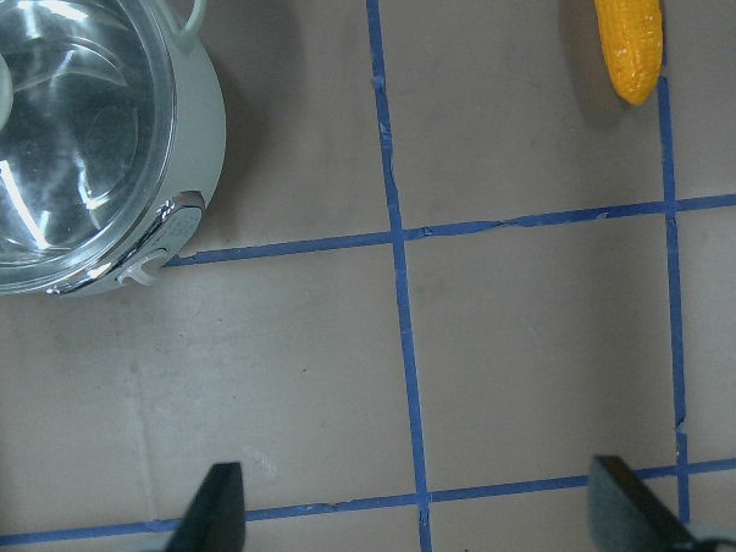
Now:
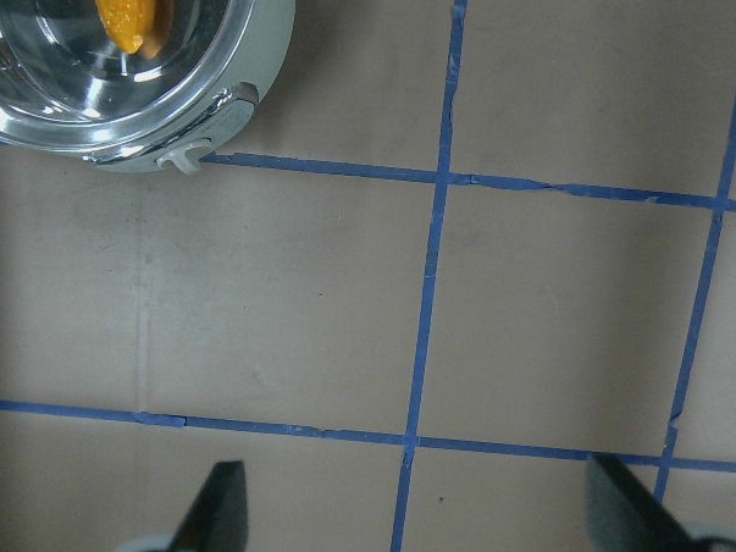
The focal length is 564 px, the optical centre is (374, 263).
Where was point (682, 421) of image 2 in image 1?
[689, 425]
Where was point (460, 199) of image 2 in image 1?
[419, 252]
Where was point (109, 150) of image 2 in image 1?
[70, 279]
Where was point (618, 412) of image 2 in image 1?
[622, 428]
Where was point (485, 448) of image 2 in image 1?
[498, 492]
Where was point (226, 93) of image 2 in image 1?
[168, 204]
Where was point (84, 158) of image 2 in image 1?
[48, 291]
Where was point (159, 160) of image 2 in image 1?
[119, 278]
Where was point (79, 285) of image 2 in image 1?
[73, 407]
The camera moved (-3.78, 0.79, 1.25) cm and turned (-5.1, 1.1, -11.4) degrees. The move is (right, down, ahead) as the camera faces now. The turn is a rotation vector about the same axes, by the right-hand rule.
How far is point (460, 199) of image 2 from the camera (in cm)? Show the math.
Match in image 1: (419, 252)
Lens distortion: small
Without the rotation = (419, 252) rotated by (5.1, -1.1, 11.4) degrees = (415, 210)
Parallax in x = 415 - 460 = -45 px
Pixels from centre = 415 - 374 = 41 px
Depth = (focal length * move right - pixels from centre * move ahead) / parallax = (564 * (-3.78) - 41 * 1.25) / (-45) = (-2131.92 - 51.25) / (-45) = -2183.17 / (-45) = 48.5 cm
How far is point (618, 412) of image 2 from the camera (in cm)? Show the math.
Match in image 1: (622, 428)
Lens distortion: small
Without the rotation = (622, 428) rotated by (5.1, -1.1, 11.4) degrees = (572, 417)
Parallax in x = 572 - 618 = -46 px
Pixels from centre = 572 - 374 = 198 px
Depth = (focal length * move right - pixels from centre * move ahead) / parallax = (564 * (-3.78) - 198 * 1.25) / (-46) = (-2131.92 - 247.5) / (-46) = -2379.42 / (-46) = 51.7 cm
